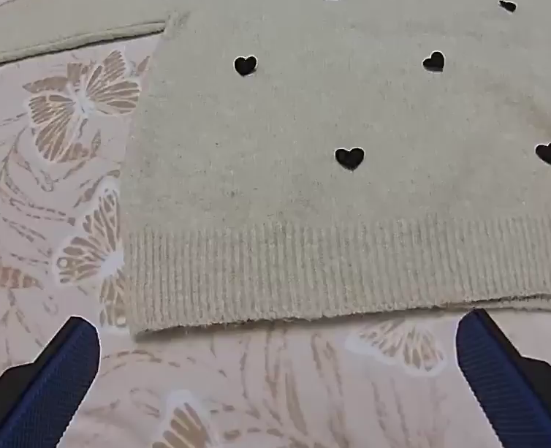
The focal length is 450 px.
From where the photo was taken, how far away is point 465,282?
0.820 ft

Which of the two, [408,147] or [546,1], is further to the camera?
[546,1]

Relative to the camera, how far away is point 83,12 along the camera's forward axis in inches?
18.33

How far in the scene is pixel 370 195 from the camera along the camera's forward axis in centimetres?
28.9

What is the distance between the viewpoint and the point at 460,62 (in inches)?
13.61

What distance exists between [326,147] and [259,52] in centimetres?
13.1

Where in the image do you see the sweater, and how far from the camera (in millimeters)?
[392, 149], 306 millimeters

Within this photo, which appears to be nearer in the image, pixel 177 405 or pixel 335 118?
pixel 177 405

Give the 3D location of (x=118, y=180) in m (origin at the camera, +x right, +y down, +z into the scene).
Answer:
(-0.120, -0.032, 0.329)

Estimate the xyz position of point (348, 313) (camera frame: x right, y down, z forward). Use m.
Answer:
(0.041, 0.051, 0.250)

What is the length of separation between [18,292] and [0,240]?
0.178 feet

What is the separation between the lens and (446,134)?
1.008 feet

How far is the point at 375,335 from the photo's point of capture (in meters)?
0.25

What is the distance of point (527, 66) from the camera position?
34.0cm

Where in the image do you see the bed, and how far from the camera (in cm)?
[202,442], 22.6 cm

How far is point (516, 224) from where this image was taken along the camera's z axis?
0.27 m

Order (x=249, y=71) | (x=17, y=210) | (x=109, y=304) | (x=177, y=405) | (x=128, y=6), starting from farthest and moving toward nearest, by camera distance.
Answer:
(x=128, y=6) → (x=249, y=71) → (x=17, y=210) → (x=109, y=304) → (x=177, y=405)

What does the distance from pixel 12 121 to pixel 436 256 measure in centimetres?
39.3

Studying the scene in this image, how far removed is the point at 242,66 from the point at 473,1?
26.3 centimetres
